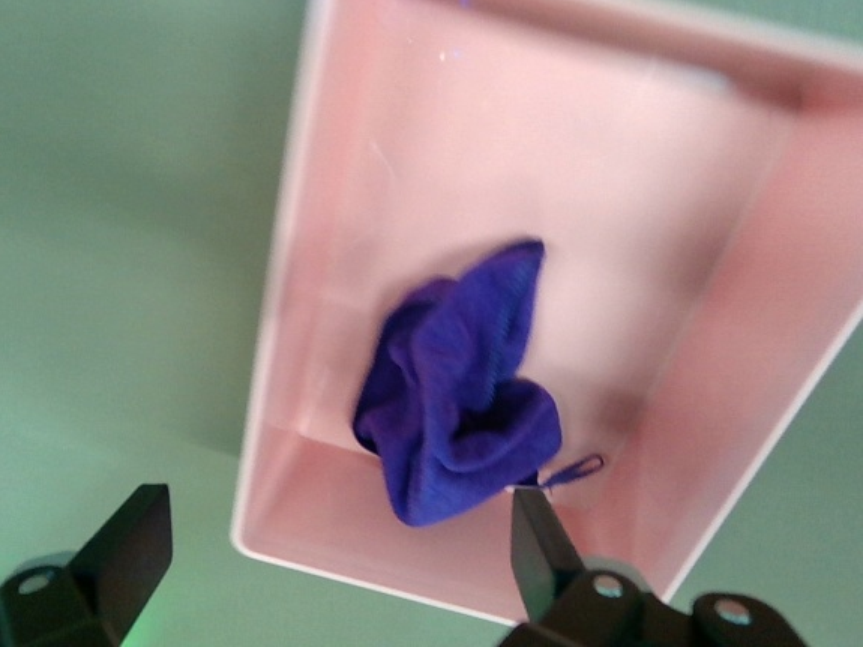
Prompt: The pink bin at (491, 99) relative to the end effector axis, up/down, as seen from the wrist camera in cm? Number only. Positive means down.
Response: -14.2

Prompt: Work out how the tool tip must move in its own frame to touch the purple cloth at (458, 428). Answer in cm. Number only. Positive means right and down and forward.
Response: [+5.3, +3.7, +15.9]

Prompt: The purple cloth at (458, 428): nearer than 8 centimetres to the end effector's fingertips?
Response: No

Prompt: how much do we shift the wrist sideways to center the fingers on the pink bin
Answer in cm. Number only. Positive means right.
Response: +6.8

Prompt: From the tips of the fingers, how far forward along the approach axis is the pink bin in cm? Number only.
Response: 15.8

